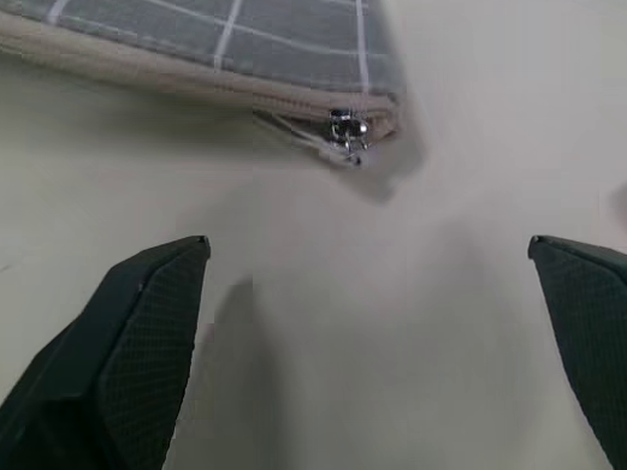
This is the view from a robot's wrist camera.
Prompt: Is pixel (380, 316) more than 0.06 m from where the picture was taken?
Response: Yes.

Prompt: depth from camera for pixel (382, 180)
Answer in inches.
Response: Approximately 5.4 in.

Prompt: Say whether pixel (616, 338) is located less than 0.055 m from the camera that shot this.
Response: No.

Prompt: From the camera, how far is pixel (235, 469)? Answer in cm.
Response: Approximately 9.1 cm.

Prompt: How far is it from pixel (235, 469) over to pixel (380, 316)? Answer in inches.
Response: Approximately 1.8 in.

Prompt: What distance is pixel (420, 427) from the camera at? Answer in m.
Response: Approximately 0.099 m.

